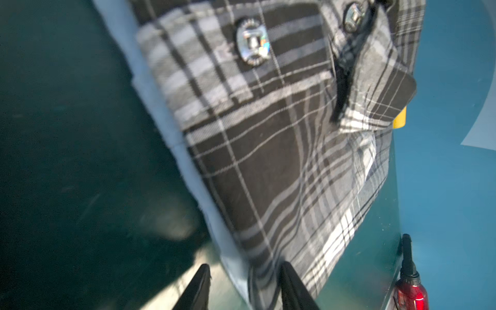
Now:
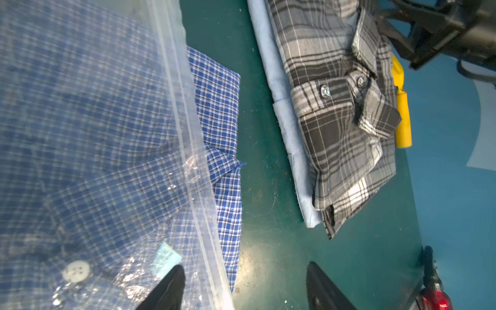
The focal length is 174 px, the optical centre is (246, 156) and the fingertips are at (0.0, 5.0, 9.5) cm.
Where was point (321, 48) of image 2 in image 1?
out of view
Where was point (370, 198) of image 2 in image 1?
[356, 233]
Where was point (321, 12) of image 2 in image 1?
out of view
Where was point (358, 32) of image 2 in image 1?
out of view
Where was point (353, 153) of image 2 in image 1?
[330, 177]
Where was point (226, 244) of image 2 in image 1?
out of view
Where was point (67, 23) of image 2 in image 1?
out of view
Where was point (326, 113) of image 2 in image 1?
[262, 112]
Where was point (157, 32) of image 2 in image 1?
out of view
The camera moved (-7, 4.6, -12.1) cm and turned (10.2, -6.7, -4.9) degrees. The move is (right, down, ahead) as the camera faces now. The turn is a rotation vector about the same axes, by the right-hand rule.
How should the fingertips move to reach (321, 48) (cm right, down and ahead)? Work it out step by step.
In image 1: out of view, so can't triangulate
Depth by eye ~ 19.4 cm
Right of the camera ~ 8.4 cm
Down from the camera ~ -11.3 cm
From the fingertips = (right, down, depth) - fingertips = (8.4, -11.3, 19.4) - (0.0, 5.0, 9.5) = (8.4, -16.3, 9.9) cm
Between the fingers? no
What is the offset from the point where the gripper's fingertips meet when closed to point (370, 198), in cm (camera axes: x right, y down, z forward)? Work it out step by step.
In image 1: (356, 233)
Lens distortion: small
Corrected for the turn = (356, 233) rotated by (-10.2, 6.7, 4.9) degrees = (392, 296)
Shift in y = 296 - 198 = 98 px
Pixels from centre = 296 - 156 = 140 px
Depth = (focal length * move down - pixels from centre * move ahead) / shift = (174 * 4.6 - 140 * (-12.1)) / 98 = (800.4 - (-1694)) / 98 = 2494.4 / 98 = 25.5 cm
Right of the camera ~ 18.3 cm
Down from the camera ~ 5.7 cm
From the fingertips = (right, down, depth) - fingertips = (18.3, 5.7, 25.5) - (0.0, 5.0, 9.5) = (18.3, 0.7, 16.0) cm
Between the fingers? no
